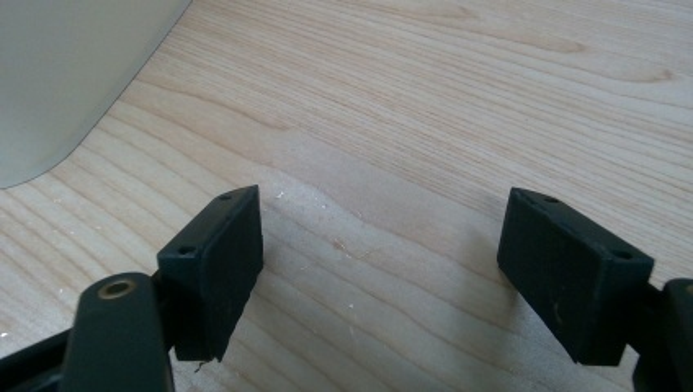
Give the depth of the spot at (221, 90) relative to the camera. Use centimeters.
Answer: 14 centimeters
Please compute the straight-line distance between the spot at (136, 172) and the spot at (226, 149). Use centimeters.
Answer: 3 centimeters
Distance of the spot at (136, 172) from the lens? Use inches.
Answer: 5 inches
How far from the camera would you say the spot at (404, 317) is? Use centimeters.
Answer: 10 centimeters
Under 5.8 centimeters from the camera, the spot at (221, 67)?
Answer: nope
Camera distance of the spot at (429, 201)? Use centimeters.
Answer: 11 centimeters
